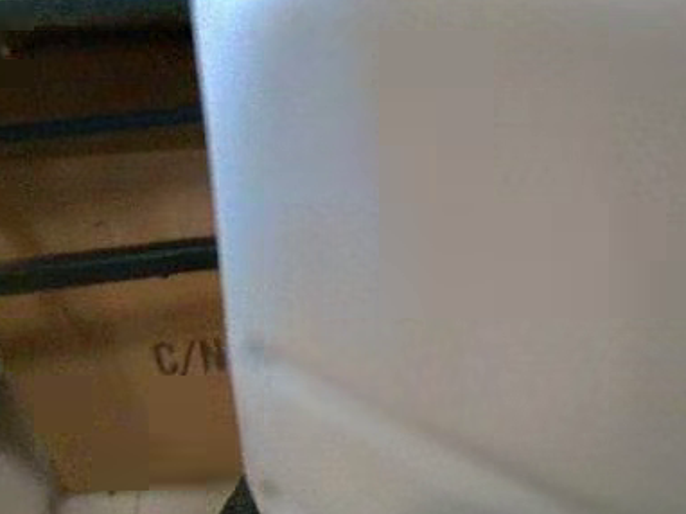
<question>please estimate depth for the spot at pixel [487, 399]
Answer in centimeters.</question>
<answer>6.6 centimeters.</answer>
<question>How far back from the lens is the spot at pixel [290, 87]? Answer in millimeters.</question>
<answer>67 millimeters.</answer>
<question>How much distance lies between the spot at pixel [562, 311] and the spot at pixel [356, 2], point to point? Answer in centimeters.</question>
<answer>3.1 centimeters.</answer>
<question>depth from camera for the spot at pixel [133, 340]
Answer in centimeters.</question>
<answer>80.7 centimeters.</answer>
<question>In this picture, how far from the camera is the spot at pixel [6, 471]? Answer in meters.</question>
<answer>0.986 meters.</answer>
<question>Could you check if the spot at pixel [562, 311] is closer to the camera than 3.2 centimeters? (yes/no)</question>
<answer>No.</answer>
